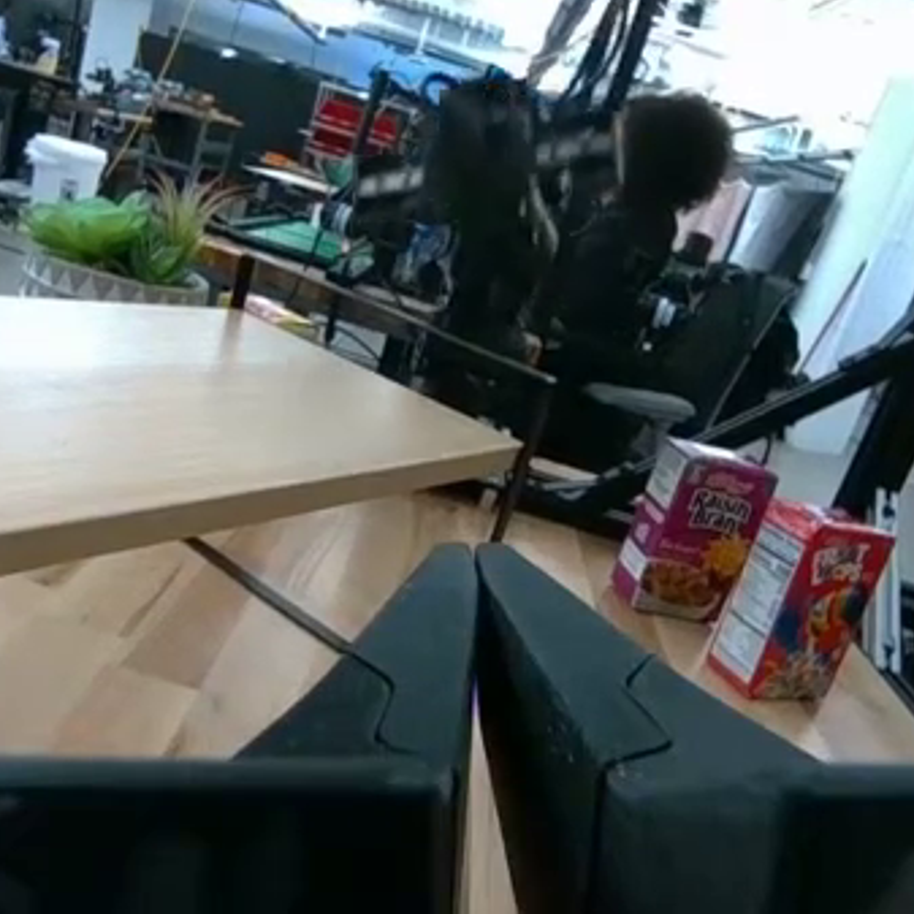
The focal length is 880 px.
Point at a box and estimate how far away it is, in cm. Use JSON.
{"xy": [820, 557], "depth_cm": 53.7}
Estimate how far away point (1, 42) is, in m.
4.615
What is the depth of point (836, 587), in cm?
55.1
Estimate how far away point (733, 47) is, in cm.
433.9
